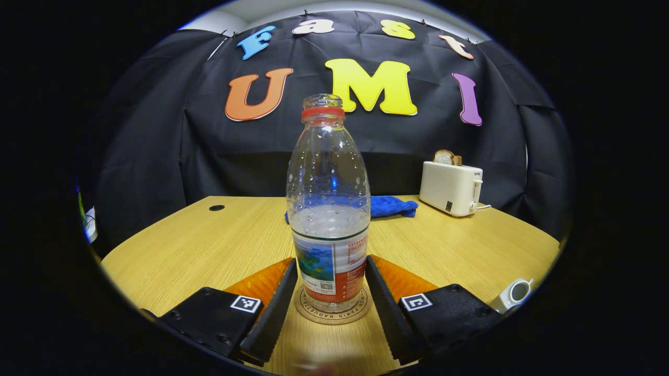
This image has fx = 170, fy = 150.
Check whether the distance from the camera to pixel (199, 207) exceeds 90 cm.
no
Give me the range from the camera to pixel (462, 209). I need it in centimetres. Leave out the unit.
34.8
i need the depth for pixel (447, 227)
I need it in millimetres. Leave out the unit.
304
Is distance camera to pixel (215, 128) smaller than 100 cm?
yes
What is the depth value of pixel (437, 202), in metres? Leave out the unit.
0.423
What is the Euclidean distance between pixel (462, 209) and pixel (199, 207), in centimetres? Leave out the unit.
77.0
